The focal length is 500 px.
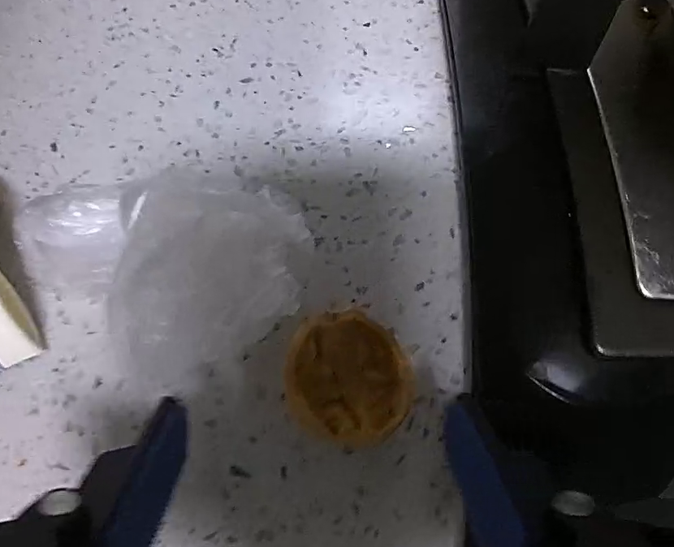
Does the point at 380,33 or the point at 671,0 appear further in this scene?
the point at 380,33

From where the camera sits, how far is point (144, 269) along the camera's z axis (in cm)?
11.4

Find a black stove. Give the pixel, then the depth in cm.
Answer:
(620, 243), 14.4 cm

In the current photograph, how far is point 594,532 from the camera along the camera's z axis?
64mm

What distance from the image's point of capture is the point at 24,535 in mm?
61

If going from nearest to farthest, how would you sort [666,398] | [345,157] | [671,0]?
1. [671,0]
2. [666,398]
3. [345,157]

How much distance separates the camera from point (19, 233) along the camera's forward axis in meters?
0.132

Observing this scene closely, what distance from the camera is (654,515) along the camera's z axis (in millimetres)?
118

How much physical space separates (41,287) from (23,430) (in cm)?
5.1

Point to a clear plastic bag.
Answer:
(200, 268)

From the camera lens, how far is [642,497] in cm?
12.0

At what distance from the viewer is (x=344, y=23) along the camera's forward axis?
0.198 metres

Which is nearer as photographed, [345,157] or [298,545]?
[298,545]

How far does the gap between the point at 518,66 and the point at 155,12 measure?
167 millimetres

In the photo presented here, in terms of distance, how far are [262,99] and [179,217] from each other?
0.296 feet

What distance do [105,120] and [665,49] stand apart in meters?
0.248

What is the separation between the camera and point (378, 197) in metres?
0.166

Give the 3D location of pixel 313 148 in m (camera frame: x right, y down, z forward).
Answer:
(-0.008, -0.044, 0.174)

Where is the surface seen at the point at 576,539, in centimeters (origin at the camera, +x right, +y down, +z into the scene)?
(3.8, 4.1, 6.4)
